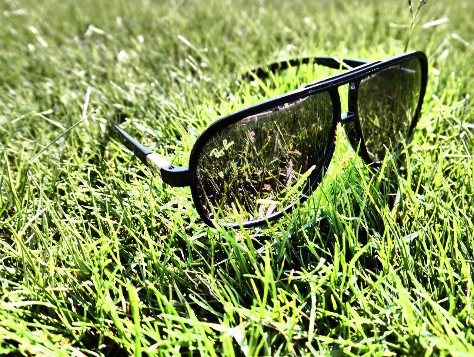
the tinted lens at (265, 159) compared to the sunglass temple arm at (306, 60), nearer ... The tinted lens.
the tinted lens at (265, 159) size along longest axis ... 7cm.
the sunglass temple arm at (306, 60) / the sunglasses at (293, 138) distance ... 13cm.
